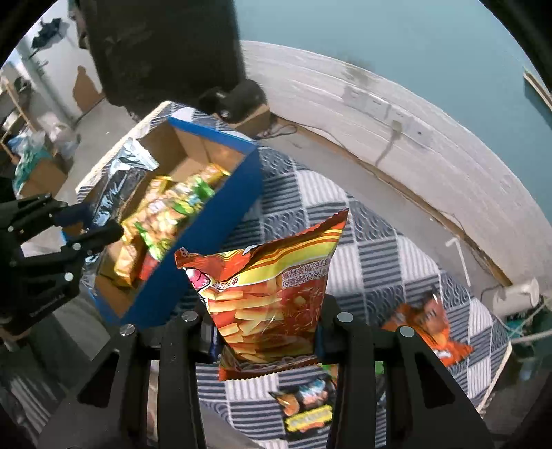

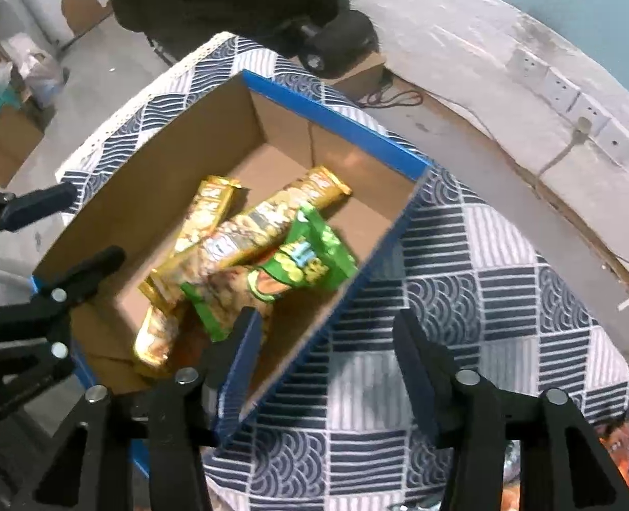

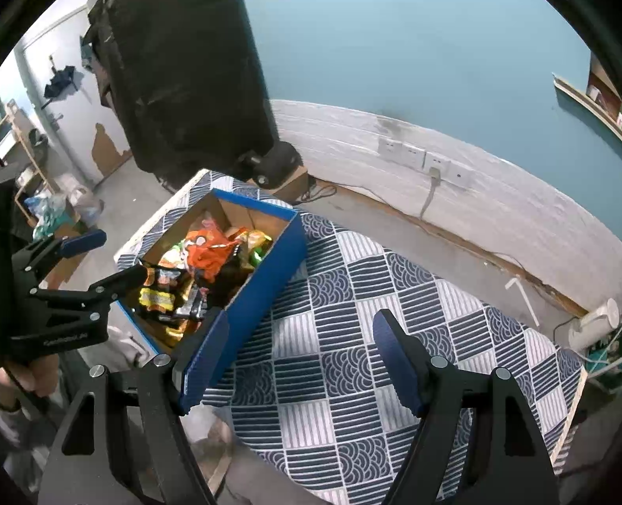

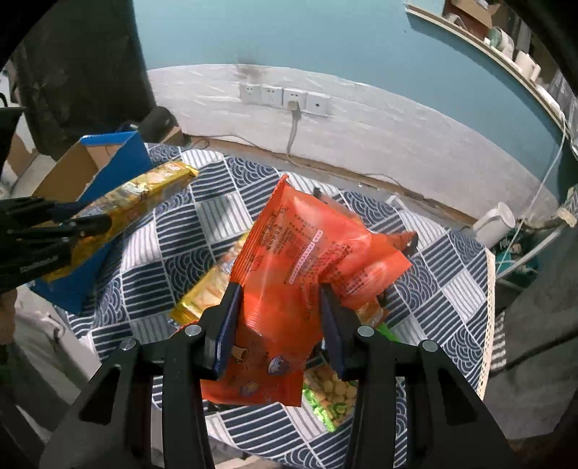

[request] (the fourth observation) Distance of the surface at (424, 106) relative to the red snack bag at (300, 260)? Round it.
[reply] My estimate is 75 centimeters.
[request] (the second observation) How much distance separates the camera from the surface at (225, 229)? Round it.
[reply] Close to 28 centimeters.
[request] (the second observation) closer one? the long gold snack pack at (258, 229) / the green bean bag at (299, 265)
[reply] That's the green bean bag.
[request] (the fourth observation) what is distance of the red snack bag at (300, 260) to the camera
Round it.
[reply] Maybe 13 centimeters.
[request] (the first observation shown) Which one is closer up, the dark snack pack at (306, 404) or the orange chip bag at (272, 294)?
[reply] The orange chip bag, I think.
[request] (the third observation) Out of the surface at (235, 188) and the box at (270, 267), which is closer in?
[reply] The box at (270, 267) is closer.
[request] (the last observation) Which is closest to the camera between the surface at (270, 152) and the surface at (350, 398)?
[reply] The surface at (350, 398).
